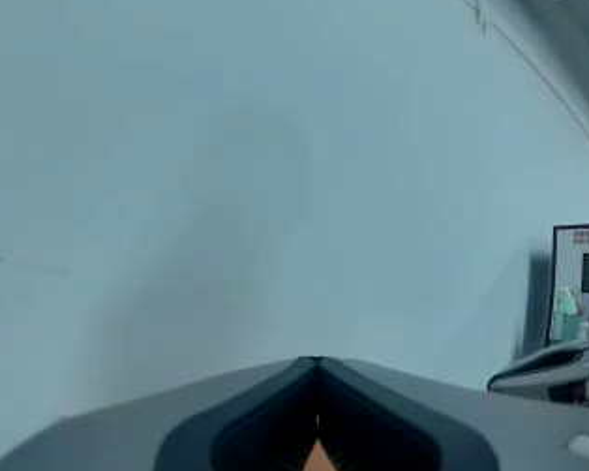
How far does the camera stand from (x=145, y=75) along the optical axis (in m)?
0.423

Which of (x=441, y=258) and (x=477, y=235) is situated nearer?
(x=441, y=258)

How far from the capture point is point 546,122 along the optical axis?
3.408 ft

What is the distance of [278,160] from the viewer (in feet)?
1.687

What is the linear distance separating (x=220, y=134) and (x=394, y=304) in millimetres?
506

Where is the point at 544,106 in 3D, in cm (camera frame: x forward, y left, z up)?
(104.8, -127.4, 64.8)

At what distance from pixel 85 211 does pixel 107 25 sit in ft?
1.130

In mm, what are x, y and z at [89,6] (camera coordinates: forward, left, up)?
(373, 397, 421)

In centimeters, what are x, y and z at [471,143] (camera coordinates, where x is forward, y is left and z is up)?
(74.4, -54.1, 27.8)

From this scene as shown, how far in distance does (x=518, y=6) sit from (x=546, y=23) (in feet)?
2.029

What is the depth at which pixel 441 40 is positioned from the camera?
0.726m

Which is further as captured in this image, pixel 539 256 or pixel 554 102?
pixel 554 102

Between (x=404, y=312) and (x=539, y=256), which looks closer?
(x=404, y=312)

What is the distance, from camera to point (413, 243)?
2.071ft

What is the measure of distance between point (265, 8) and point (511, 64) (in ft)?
3.722

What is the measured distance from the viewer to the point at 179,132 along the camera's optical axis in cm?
44.8

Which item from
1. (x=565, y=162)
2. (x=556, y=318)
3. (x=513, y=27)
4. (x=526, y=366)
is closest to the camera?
(x=526, y=366)

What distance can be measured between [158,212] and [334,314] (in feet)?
1.222

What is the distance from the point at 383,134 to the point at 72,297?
68.6cm

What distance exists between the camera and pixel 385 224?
601 millimetres

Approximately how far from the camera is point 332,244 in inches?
21.66

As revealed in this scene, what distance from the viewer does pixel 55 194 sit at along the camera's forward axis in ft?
1.224

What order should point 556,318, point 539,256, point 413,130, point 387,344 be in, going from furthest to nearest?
point 539,256 → point 556,318 → point 413,130 → point 387,344
